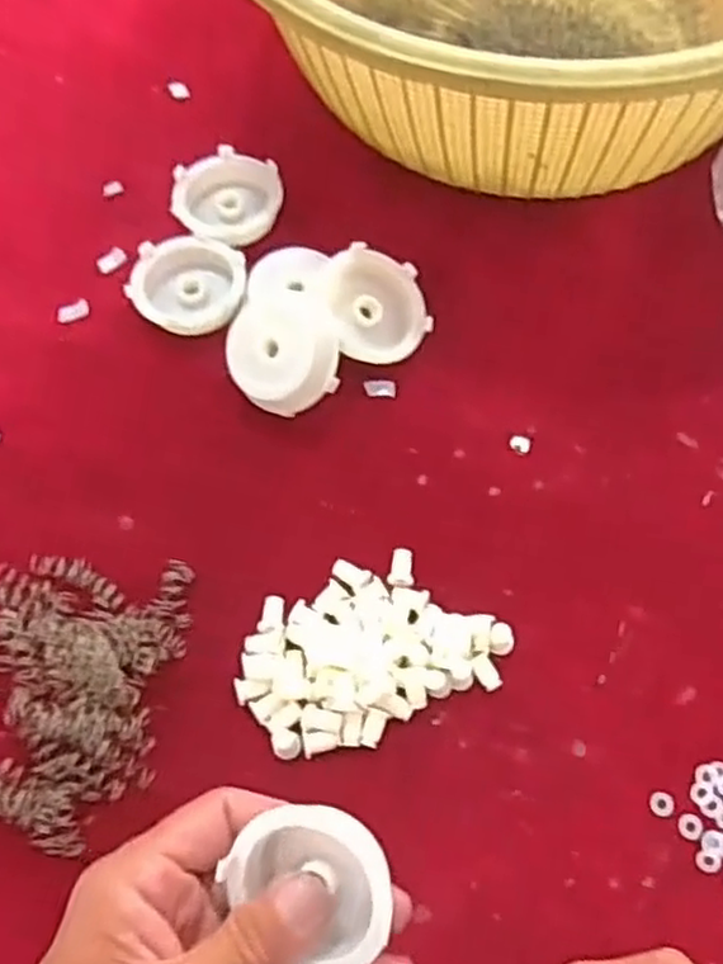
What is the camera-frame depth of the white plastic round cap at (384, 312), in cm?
43.5
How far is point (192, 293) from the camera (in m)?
0.441
